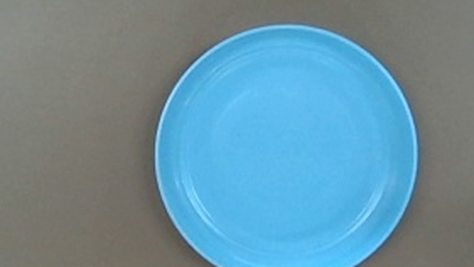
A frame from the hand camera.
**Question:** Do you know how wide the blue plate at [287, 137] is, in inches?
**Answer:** About 7.8 inches, judging by the image.

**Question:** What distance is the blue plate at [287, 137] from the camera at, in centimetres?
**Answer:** The blue plate at [287, 137] sits about 51.0 centimetres away.

